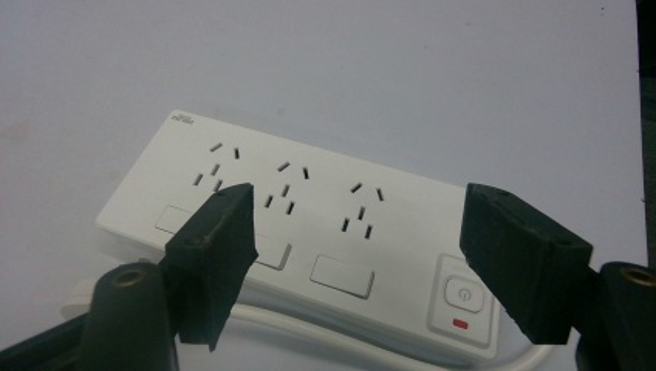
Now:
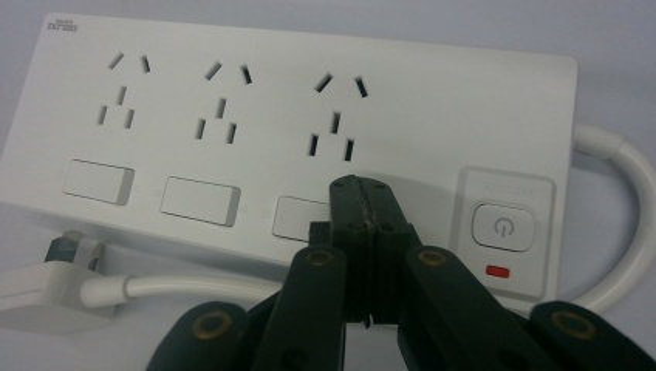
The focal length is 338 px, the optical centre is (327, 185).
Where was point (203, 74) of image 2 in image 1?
[276, 167]
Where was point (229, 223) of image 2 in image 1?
[280, 267]
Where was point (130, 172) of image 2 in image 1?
hidden
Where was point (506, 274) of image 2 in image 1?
[466, 326]
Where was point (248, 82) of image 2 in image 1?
[306, 178]
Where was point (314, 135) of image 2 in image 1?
[347, 219]
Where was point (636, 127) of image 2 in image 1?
hidden
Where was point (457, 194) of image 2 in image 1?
[436, 269]
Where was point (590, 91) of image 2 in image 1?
hidden
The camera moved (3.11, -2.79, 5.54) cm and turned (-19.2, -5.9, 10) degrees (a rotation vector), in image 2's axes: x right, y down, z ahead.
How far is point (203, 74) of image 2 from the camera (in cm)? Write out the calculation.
Same point in image 1: (276, 167)
Lens distortion: small
Corrected for the turn = (276, 167) rotated by (19.2, 5.9, -10) degrees = (296, 55)
Parallax in x = 296 − 203 = 93 px
Pixels from centre = 296 − 327 = -31 px
Depth = (focal length × move right − pixels from centre × move ahead) / parallax = (338 × 3.11 − (-31) × 5.54) / 93 = (1051.18 − (-171.74)) / 93 = 1222.92 / 93 = 13.1 cm
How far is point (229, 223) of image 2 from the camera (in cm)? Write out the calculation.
Same point in image 1: (280, 267)
Lens distortion: small
Corrected for the turn = (280, 267) rotated by (19.2, 5.9, -10) degrees = (321, 156)
Parallax in x = 321 − 229 = 92 px
Pixels from centre = 321 − 327 = -6 px
Depth = (focal length × move right − pixels from centre × move ahead) / parallax = (338 × 3.11 − (-6) × 5.54) / 92 = (1051.18 − (-33.24)) / 92 = 1084.42 / 92 = 11.8 cm
